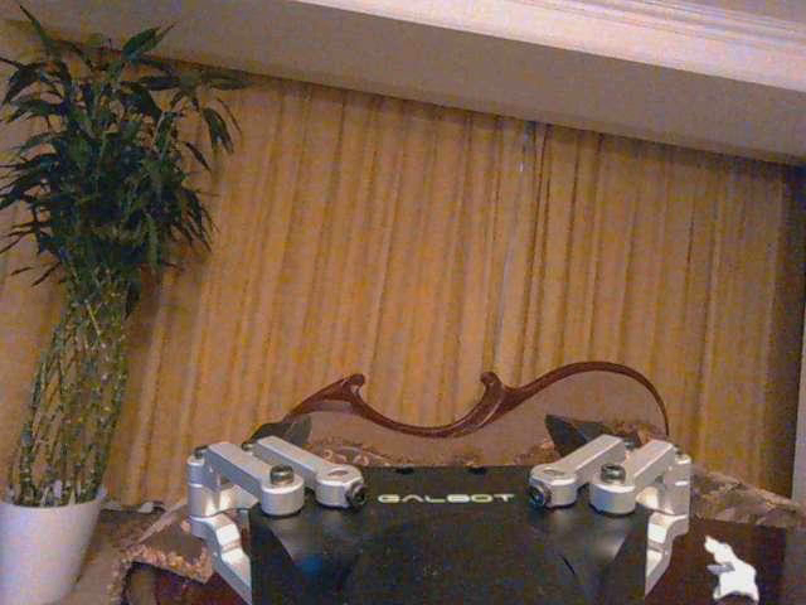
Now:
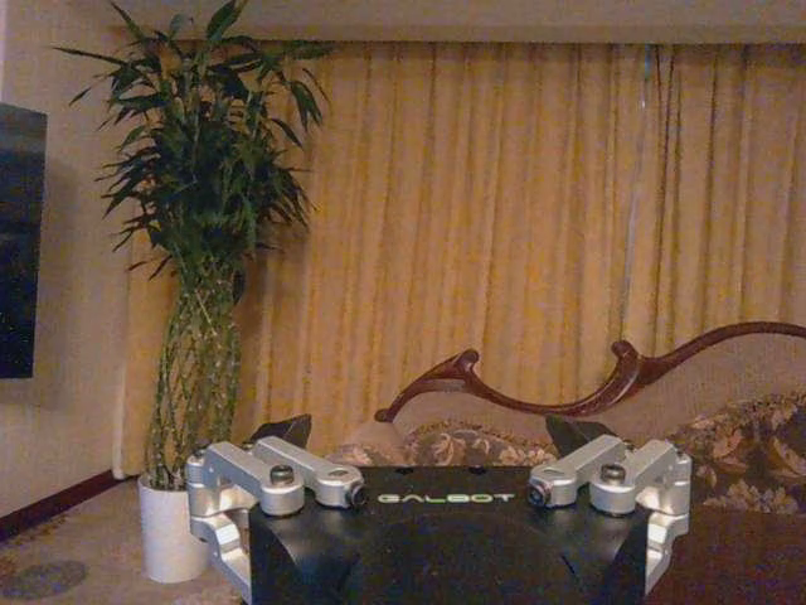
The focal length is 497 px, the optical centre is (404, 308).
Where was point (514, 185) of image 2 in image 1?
[408, 227]
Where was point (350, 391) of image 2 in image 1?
[239, 409]
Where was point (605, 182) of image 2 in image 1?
[486, 232]
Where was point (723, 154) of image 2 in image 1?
[581, 219]
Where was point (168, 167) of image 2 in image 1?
[69, 176]
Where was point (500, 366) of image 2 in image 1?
[384, 390]
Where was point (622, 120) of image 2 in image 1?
[503, 181]
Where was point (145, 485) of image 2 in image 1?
[6, 502]
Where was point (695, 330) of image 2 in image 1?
[552, 366]
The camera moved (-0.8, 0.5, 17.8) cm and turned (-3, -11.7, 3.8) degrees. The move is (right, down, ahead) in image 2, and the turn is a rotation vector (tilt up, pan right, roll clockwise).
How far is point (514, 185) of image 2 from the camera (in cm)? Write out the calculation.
Match in image 1: (408, 227)
Lens distortion: small
Corrected for the turn = (408, 227) rotated by (3, 11.7, -3.8) degrees = (505, 194)
Parallax in x = 505 - 514 = -9 px, too small to triangulate
Depth: about 237.9 cm
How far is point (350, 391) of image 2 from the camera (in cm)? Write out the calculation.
Match in image 1: (239, 409)
Lens distortion: small
Corrected for the turn = (239, 409) rotated by (3, 11.7, -3.8) degrees = (353, 385)
Parallax in y = 385 - 391 = -6 px, too small to triangulate
Depth: about 249.3 cm
